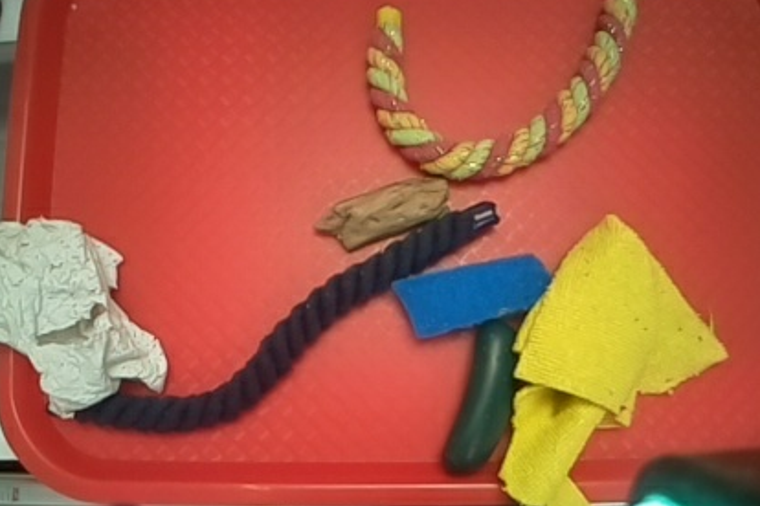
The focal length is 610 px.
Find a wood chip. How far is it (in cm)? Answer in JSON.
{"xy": [384, 213], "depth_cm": 28.6}
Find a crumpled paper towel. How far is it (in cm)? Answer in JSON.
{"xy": [44, 310], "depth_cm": 26.3}
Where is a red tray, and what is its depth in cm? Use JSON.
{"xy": [201, 68], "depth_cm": 30.5}
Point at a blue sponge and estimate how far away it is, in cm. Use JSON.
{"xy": [472, 294], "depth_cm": 27.6}
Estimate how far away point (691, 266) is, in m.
0.297
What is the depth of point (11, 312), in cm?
26.7
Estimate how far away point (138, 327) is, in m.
0.282
